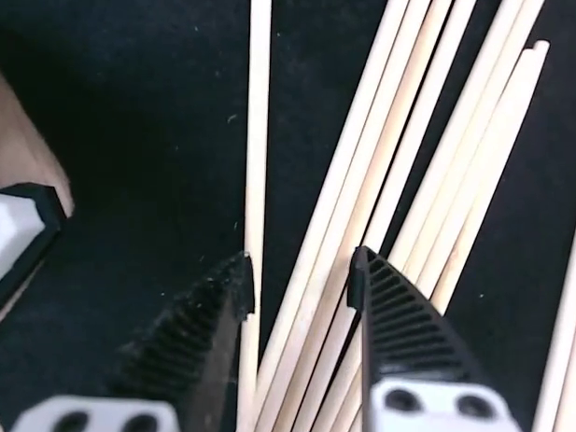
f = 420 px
Prompt: Identify the one closer to the camera: the spot at (383, 342) or the spot at (514, 244). Use a full sentence.
Response: When the spot at (383, 342) and the spot at (514, 244) are compared by distance to the camera, the closer is the spot at (383, 342).

Prompt: Tell me the distance from the viewpoint to the spot at (147, 152). Use centimetres. Use a full sentence.
Response: The range from the camera to the spot at (147, 152) is 13.1 cm.

Prompt: Please report the distance between the lens and the spot at (55, 332). Use centimetres. Use a full sentence.
Response: The depth of the spot at (55, 332) is 13.7 cm.

Prompt: I want to know how far the spot at (499, 171) is from the camera. Use centimetres. Use a full sentence.
Response: The spot at (499, 171) sits 13.5 cm from the camera.

Prompt: Camera-to-spot at (58, 192) range? Use centimetres. Use a full sentence.
Response: The spot at (58, 192) is at a depth of 13.2 cm.

Prompt: Is the spot at (104, 161) more distant from the camera than 8.1 cm?
Response: Yes.

